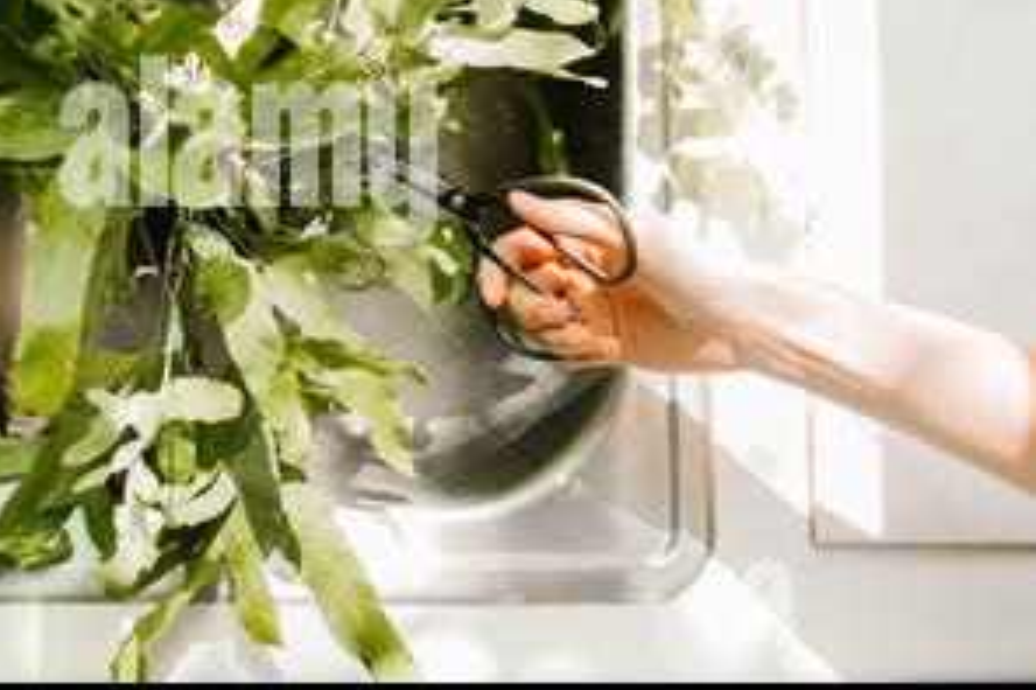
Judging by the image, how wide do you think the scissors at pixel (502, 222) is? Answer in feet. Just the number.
0.3
